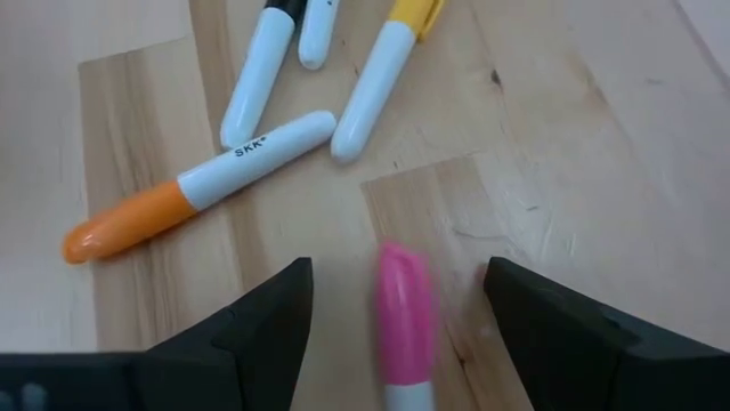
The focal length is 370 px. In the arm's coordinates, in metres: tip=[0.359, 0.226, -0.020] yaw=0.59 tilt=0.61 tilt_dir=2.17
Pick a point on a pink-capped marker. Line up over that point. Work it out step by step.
Pink-capped marker: at (404, 308)
Spot straight below the gripper: (402, 270)
Offset right in the picture ≈ 0.000 m
Offset up in the picture ≈ -0.011 m
Picture right, in the arm's axes = (cos(yaw), sin(yaw)) = (cos(0.59), sin(0.59)) = (0.831, 0.556)
Picture up, in the arm's axes = (-sin(yaw), cos(yaw)) = (-0.556, 0.831)
Move = offset right × picture right + offset up × picture up = 0.000 × (0.831, 0.556) + (-0.011) × (-0.556, 0.831) = (0.006, -0.009) m
Goal = tip + move = (0.359, 0.226) + (0.006, -0.009) = (0.365, 0.217) m
Distance to move = √(0.006² + (-0.009)²) = 0.011 m
Lined up to begin with (within 0.02 m)? 0.011 < 0.02, so yes
